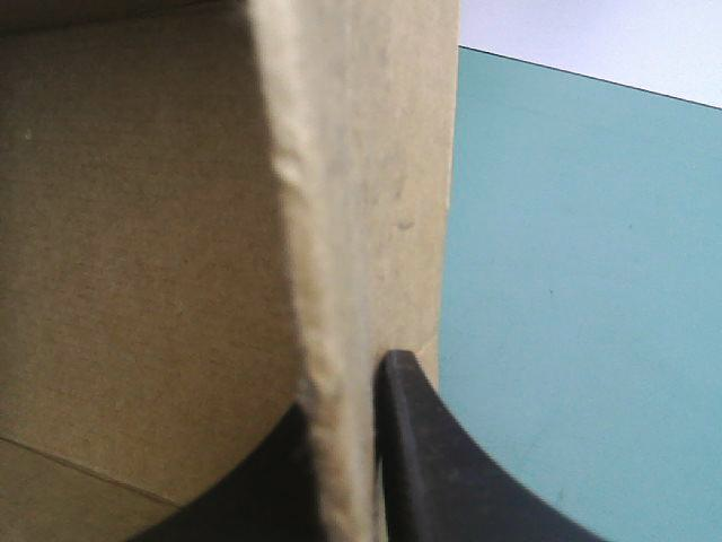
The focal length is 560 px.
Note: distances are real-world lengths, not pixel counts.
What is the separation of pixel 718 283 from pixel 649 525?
186mm

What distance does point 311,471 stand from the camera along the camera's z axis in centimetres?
7.4

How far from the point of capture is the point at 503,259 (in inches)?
17.92

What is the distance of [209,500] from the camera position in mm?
67

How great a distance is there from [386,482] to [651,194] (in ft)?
1.454

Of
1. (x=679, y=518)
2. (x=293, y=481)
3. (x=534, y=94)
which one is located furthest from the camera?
(x=534, y=94)

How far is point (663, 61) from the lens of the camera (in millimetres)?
520

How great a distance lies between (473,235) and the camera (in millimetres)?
466

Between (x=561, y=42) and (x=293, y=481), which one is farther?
(x=561, y=42)

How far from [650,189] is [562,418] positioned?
0.207 m

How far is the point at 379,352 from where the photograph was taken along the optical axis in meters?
0.114

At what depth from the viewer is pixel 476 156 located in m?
0.497

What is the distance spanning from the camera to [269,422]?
6.60 inches

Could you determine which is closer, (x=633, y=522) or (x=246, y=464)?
(x=246, y=464)

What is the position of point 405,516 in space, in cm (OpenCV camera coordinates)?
(0.6, 3.5, 7.2)

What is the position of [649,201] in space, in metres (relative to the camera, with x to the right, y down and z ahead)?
(0.239, -0.036, 0.463)

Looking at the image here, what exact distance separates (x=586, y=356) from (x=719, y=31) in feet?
1.140

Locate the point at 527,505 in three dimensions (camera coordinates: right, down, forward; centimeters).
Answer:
(2.0, 3.1, 6.8)

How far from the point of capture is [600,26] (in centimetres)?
54.3

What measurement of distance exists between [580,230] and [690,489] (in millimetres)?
198

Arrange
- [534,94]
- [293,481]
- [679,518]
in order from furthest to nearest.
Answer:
[534,94]
[679,518]
[293,481]

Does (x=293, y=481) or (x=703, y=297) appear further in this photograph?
(x=703, y=297)

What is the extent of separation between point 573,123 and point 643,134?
5.8 centimetres
